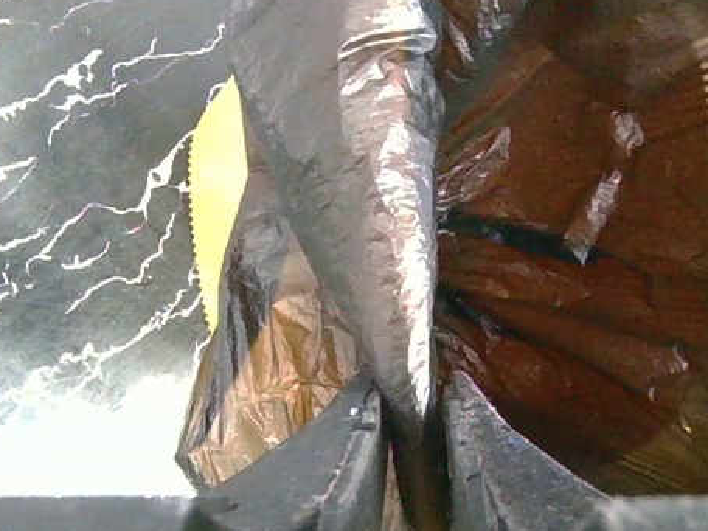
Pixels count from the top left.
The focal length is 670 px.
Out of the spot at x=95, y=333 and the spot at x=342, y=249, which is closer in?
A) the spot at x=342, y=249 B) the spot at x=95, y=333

A) the spot at x=342, y=249

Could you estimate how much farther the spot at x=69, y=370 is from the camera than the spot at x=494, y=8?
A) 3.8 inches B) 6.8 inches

B) 6.8 inches

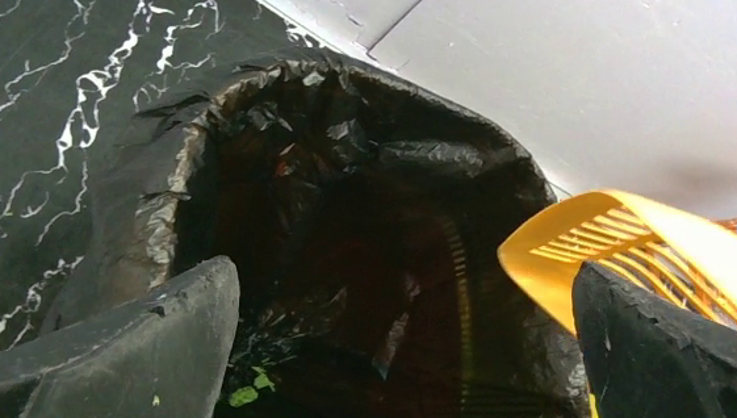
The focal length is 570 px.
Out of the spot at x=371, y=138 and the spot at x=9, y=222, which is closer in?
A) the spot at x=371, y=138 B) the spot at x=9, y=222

A) the spot at x=371, y=138

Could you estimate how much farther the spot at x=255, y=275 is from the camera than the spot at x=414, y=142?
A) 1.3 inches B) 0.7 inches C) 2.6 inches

C) 2.6 inches

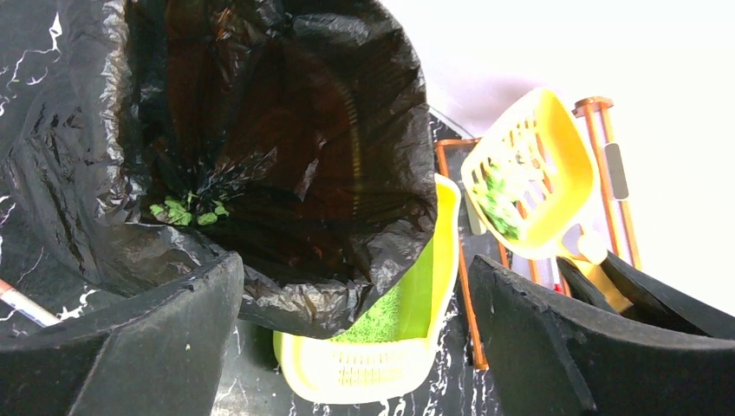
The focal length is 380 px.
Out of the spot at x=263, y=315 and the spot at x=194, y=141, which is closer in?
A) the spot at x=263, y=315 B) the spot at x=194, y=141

A) the spot at x=263, y=315

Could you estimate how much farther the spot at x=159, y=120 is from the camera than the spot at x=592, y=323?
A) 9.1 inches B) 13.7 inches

A) 9.1 inches

